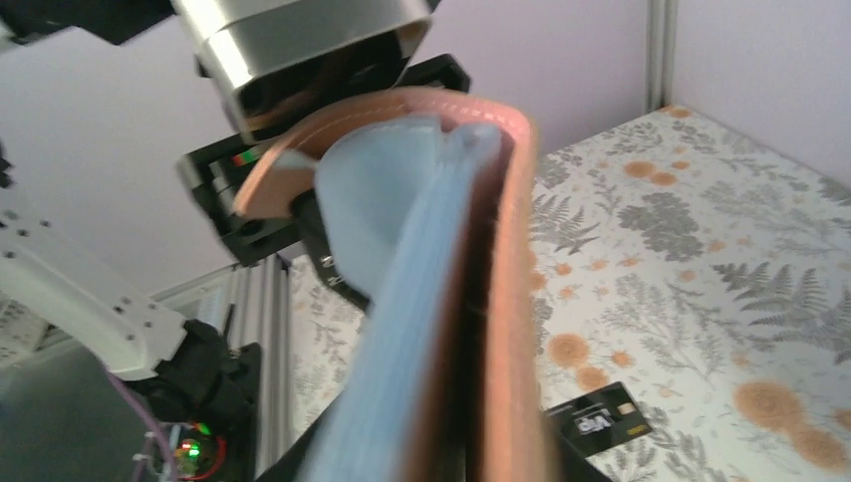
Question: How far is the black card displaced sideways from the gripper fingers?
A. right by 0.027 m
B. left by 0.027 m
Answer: A

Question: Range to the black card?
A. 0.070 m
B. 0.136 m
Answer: A

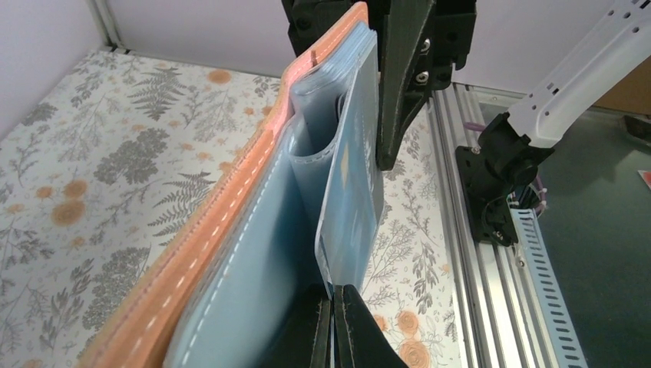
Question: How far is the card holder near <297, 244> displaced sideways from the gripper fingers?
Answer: Left by 0.010 m

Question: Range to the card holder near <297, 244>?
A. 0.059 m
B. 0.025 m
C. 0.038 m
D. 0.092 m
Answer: D

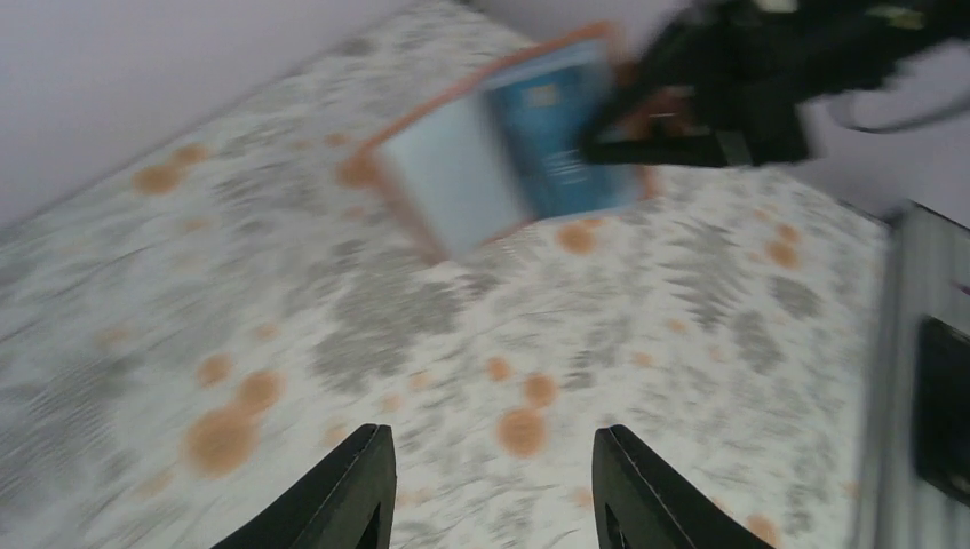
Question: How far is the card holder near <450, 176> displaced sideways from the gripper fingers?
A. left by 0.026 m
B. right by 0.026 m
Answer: A

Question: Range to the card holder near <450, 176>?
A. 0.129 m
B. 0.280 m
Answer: B

